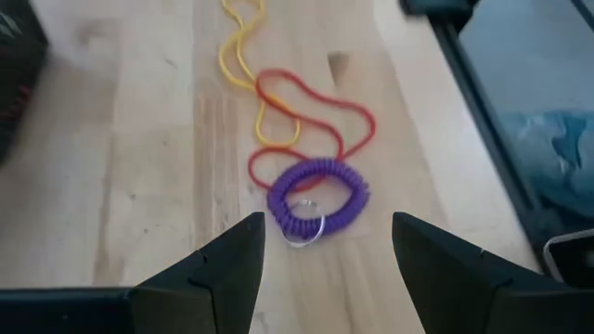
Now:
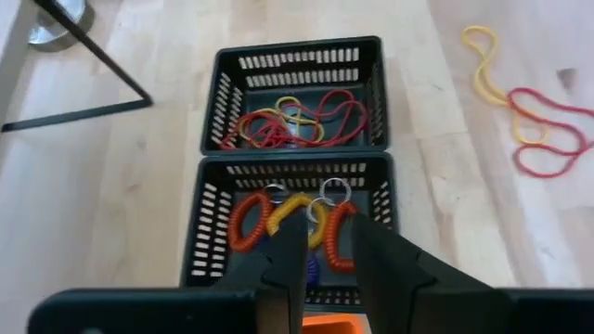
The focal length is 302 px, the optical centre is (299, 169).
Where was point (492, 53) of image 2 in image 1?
[256, 25]
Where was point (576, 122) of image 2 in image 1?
[339, 120]
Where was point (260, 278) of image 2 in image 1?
on the gripper
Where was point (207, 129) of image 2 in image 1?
out of view
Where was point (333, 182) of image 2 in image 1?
out of view
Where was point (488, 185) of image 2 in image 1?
[199, 208]
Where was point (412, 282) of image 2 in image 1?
on the gripper
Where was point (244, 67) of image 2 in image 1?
out of view
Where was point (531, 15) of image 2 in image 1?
out of view
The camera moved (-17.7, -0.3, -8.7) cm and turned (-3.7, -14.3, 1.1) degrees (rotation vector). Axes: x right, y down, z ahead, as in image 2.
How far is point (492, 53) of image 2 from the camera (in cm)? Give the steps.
Match in image 1: (256, 25)
Lens distortion: small
With the camera's turn undone = (256, 25) rotated by (3.7, 14.3, -1.1) degrees = (329, 1)
Shift in x = 329 − 492 = -163 px
Pixels from centre = 329 − 299 = 30 px
Depth = (focal length × move right − pixels from centre × move ahead) / shift = (302 × (-17.7) − 30 × (-8.7)) / (-163) = (-5345.4 − (-261)) / (-163) = -5084.4 / (-163) = 31.2 cm
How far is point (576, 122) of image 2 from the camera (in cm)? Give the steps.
Match in image 1: (339, 120)
Lens distortion: small
With the camera's turn undone = (339, 120) rotated by (3.7, 14.3, -1.1) degrees = (420, 94)
Shift in x = 420 − 576 = -156 px
Pixels from centre = 420 − 299 = 121 px
Depth = (focal length × move right − pixels from centre × move ahead) / shift = (302 × (-17.7) − 121 × (-8.7)) / (-156) = (-5345.4 − (-1052.7)) / (-156) = -4292.7 / (-156) = 27.5 cm
